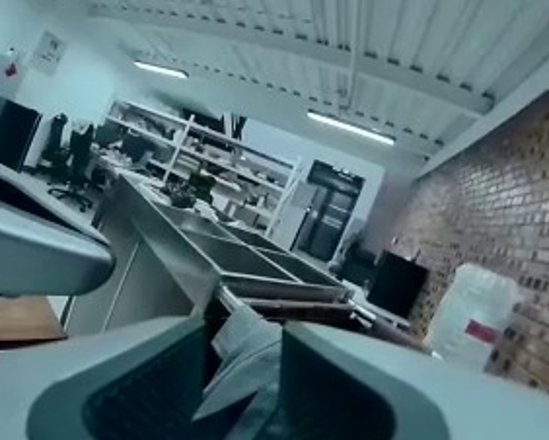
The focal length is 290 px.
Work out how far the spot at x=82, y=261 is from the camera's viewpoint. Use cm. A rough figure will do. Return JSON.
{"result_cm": 11}
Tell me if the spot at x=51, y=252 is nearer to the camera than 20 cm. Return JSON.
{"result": true}
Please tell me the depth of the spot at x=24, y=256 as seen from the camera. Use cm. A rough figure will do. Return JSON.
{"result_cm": 9}
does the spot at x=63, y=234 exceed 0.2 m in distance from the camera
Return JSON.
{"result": false}
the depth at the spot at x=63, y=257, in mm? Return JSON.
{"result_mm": 104}
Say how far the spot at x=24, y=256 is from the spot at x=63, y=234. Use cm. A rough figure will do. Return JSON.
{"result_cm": 2}
